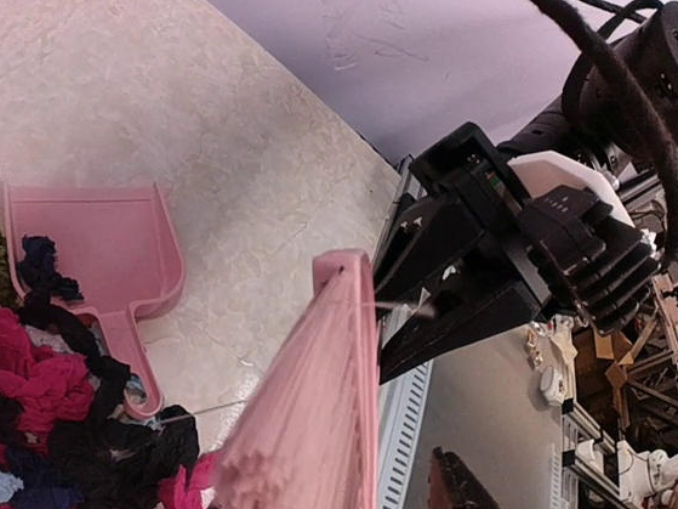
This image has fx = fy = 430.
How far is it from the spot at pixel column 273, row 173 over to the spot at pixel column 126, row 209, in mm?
192
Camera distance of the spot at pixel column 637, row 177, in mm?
607
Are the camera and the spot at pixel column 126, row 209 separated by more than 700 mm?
No.
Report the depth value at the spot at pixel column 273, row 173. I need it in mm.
489
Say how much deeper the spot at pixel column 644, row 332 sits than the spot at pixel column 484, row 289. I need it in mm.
3006
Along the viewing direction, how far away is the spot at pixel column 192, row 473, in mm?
263
